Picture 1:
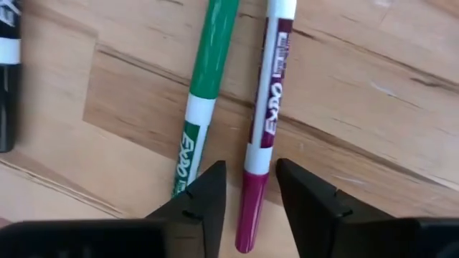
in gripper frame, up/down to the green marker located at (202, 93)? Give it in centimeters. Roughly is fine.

Up by 4 cm

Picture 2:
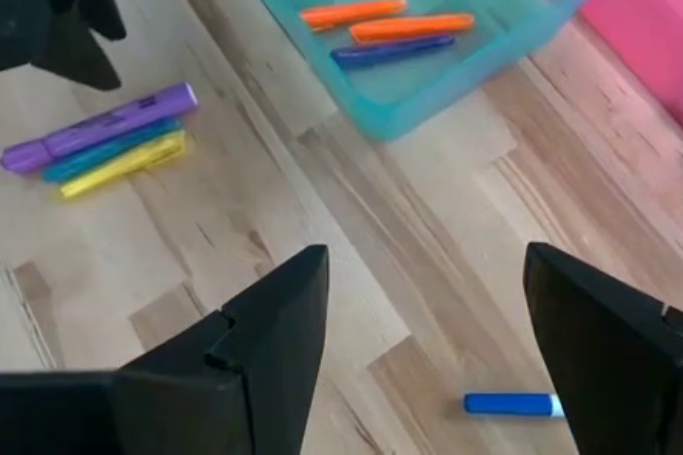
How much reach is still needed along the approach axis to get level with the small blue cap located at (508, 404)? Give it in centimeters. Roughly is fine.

11 cm

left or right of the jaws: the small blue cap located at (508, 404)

Right

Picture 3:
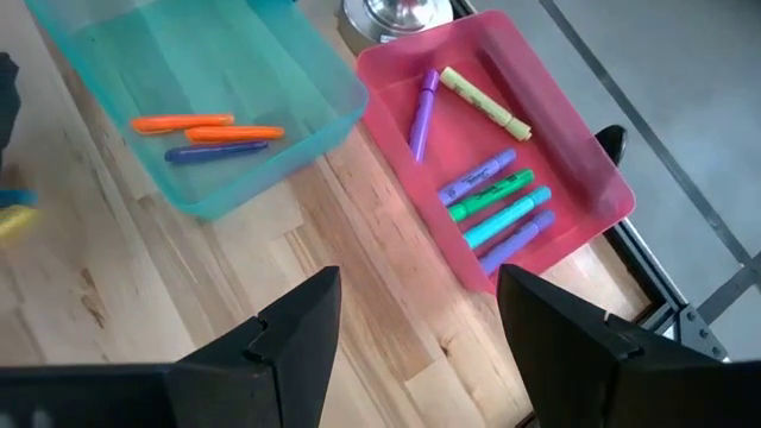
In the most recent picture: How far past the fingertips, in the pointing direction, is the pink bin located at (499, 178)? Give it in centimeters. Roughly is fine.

30 cm

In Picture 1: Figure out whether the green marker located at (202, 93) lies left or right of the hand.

Left

